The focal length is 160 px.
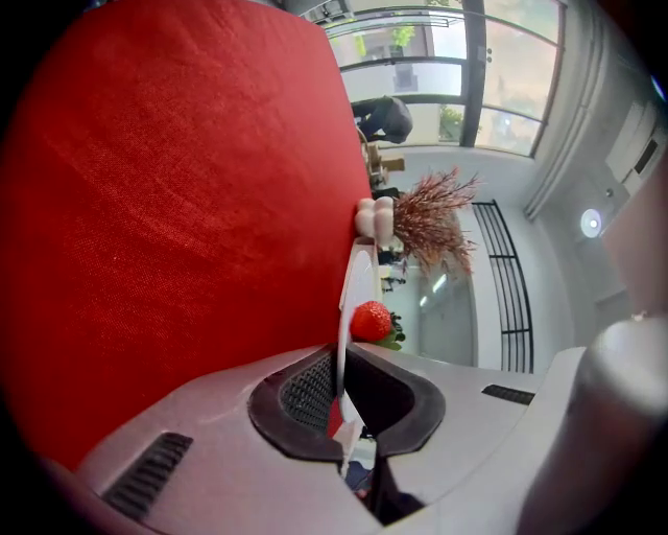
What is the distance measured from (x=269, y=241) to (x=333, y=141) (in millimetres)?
207

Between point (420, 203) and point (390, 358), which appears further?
point (420, 203)

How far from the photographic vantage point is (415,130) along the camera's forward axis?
236.3 cm

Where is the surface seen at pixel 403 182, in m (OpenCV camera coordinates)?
(1.490, -1.900, 3.218)

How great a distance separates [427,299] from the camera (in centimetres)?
436.0

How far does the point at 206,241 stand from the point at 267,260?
0.147ft

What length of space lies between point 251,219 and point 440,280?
4.905 meters

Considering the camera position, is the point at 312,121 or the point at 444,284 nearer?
the point at 312,121

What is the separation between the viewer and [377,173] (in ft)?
8.808

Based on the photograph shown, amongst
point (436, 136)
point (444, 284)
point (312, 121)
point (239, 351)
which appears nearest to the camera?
point (239, 351)

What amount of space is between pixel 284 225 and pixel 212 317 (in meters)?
0.082

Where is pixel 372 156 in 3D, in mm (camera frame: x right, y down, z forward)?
(637, -2049, 2585)

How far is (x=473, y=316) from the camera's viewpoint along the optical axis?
2253mm

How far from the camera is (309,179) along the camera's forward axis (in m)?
0.151

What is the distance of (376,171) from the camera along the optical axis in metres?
2.742

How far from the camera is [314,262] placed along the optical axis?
0.550 ft

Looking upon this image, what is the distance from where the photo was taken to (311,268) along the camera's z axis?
163mm

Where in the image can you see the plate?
(350, 298)
